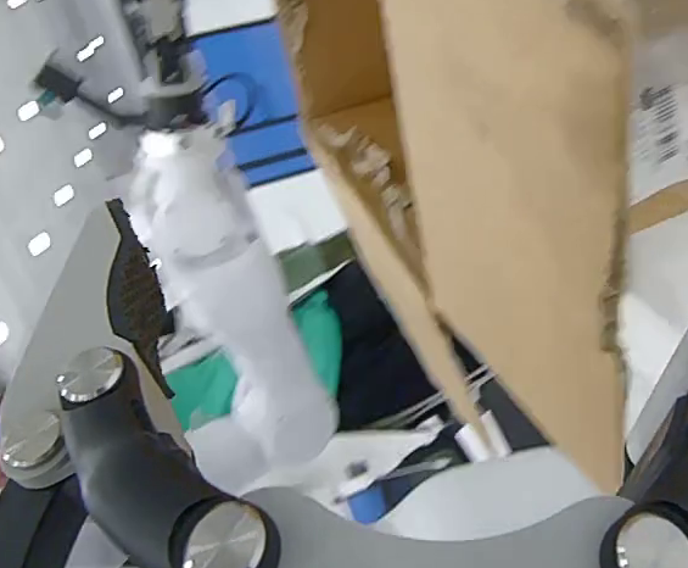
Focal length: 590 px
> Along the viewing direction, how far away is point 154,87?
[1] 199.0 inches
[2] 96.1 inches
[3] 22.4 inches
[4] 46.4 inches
3
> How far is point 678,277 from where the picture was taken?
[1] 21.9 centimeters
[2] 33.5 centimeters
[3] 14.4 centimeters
2
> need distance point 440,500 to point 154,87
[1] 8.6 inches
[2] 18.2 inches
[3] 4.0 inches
2
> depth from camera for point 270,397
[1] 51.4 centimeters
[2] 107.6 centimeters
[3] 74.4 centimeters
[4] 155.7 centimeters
3
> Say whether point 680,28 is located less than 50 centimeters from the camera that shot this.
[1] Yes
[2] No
1
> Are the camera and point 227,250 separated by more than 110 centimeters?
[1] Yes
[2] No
2
